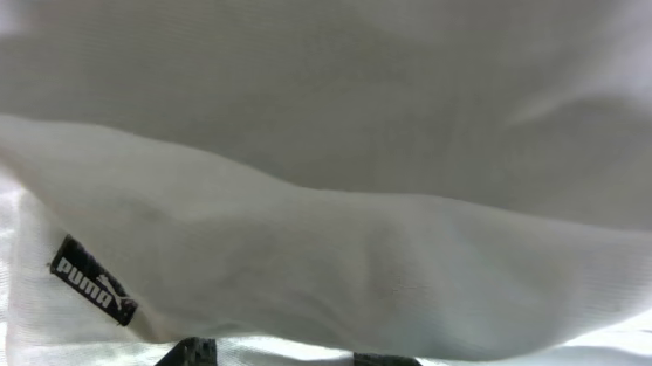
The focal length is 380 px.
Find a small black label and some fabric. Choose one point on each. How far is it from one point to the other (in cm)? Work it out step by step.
Small black label: pixel (76, 268), depth ≈ 9.8 cm
Fabric: pixel (396, 205), depth ≈ 8.8 cm
Offset in the image plane ≈ 8.2 cm
Depth offset = 9.8 - 8.8 = 1.0 cm
Straight-line distance = √(offset in the image plane² + depth offset²) = √(8.2² + 1.0²) = 8.3 cm
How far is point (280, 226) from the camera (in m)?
0.090
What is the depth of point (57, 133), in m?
0.088
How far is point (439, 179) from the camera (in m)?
0.088
